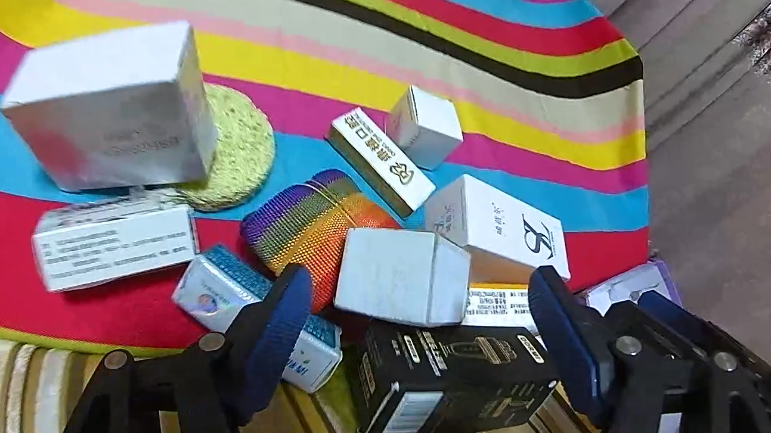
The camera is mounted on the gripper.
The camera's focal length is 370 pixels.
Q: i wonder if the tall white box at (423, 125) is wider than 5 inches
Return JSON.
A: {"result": false}
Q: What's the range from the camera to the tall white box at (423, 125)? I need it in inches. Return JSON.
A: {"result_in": 9.7}
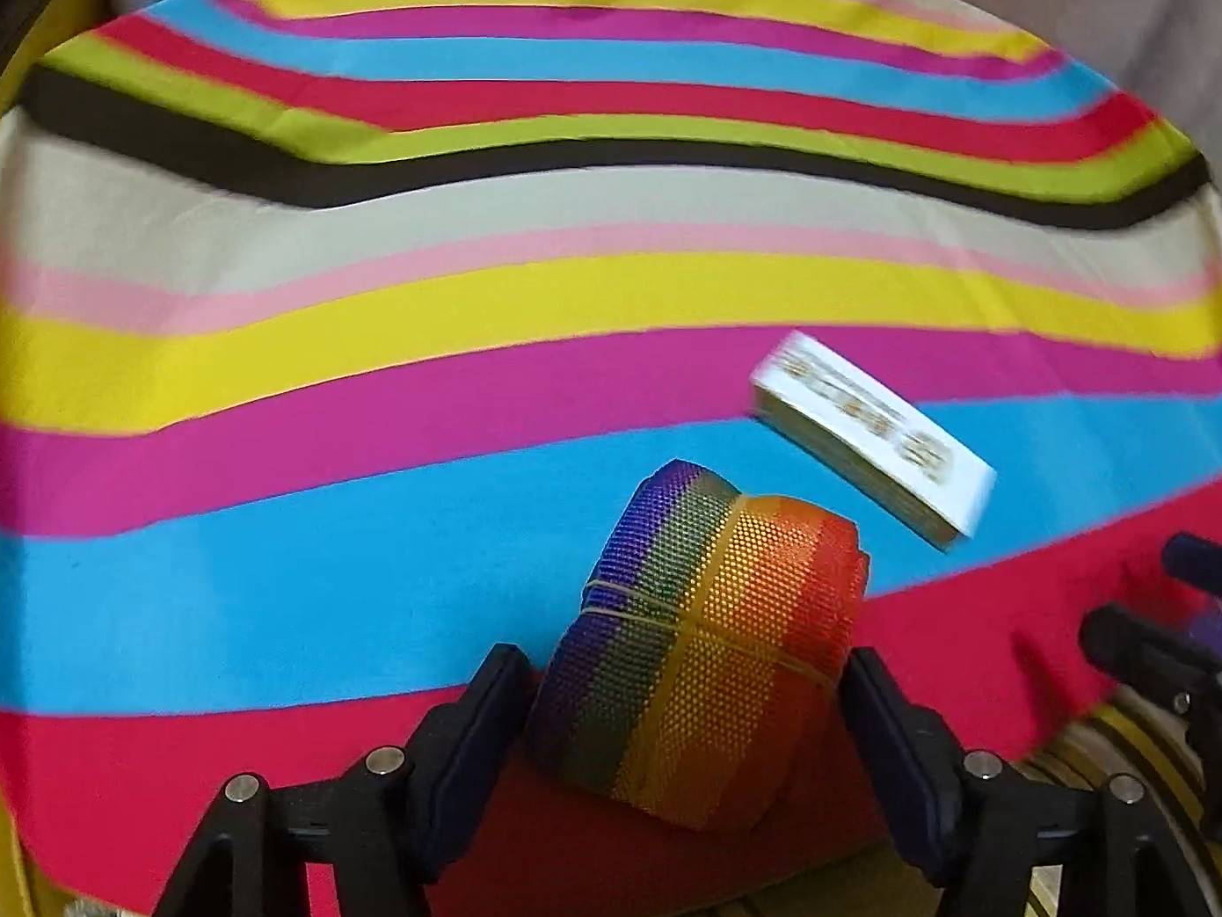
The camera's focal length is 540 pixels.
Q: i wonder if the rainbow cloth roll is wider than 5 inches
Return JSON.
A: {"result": false}
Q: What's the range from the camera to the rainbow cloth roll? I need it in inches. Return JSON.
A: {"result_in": 3.7}
